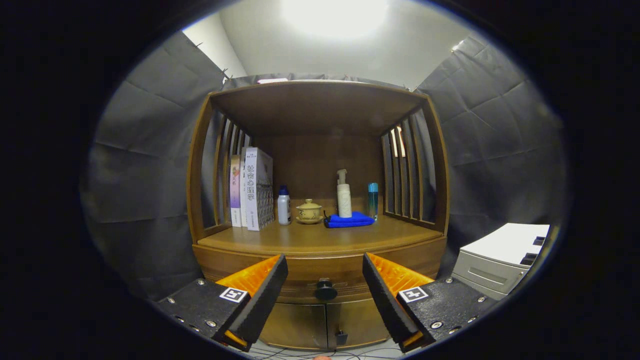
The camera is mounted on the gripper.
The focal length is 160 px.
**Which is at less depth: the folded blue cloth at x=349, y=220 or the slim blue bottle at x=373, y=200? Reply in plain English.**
Of the folded blue cloth at x=349, y=220 and the slim blue bottle at x=373, y=200, nearest the camera position is the folded blue cloth.

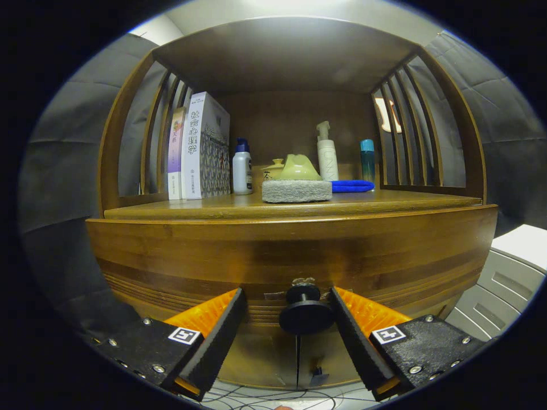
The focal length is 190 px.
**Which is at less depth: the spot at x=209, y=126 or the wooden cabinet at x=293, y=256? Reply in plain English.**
Of the spot at x=209, y=126 and the wooden cabinet at x=293, y=256, nearest the camera position is the wooden cabinet at x=293, y=256.

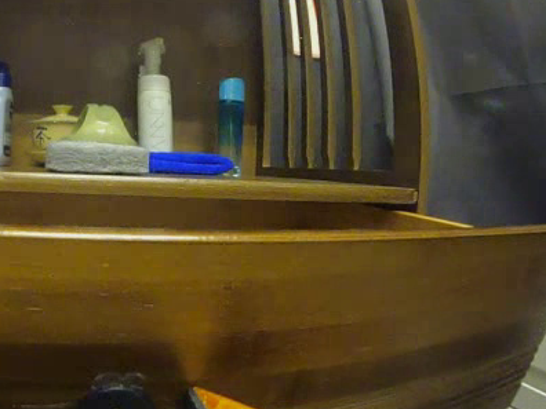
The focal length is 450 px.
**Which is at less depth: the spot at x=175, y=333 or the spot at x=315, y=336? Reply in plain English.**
Of the spot at x=175, y=333 and the spot at x=315, y=336, nearest the camera position is the spot at x=175, y=333.

